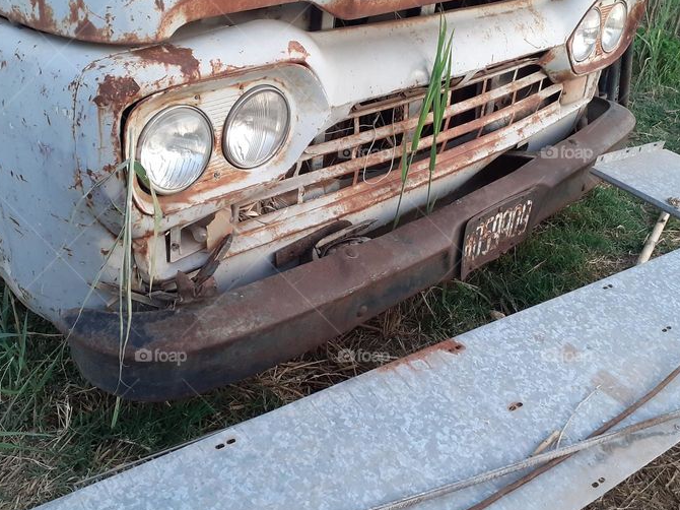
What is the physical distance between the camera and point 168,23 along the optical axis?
1549mm

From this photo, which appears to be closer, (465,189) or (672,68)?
(465,189)

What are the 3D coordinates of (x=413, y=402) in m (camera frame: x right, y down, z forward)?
(0.17, 0.35, 1.89)

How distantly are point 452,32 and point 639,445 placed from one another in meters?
1.15

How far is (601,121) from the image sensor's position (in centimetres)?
281

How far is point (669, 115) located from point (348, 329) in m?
3.47

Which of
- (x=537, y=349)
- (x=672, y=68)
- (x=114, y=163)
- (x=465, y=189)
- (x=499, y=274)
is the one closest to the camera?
(x=114, y=163)

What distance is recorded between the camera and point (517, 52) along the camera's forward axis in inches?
89.1

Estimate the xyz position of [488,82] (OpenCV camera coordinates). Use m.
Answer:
(0.45, -0.52, 2.37)

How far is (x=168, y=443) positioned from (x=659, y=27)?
4.43 m

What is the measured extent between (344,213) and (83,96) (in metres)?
0.79

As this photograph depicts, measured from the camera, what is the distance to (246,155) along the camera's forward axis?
1760 millimetres

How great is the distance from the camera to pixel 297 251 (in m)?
2.04

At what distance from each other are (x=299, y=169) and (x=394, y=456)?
28.5 inches

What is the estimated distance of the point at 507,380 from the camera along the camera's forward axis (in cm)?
200

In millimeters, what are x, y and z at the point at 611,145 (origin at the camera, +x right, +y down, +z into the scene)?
(946, -381, 2741)

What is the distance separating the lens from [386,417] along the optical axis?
1.85 meters

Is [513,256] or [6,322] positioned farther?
[513,256]

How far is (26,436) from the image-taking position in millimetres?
2256

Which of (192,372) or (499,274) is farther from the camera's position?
(499,274)

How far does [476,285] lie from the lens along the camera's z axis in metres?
2.97

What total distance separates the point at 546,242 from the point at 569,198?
64 centimetres

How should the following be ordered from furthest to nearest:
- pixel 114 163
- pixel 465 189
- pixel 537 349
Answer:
pixel 465 189
pixel 537 349
pixel 114 163
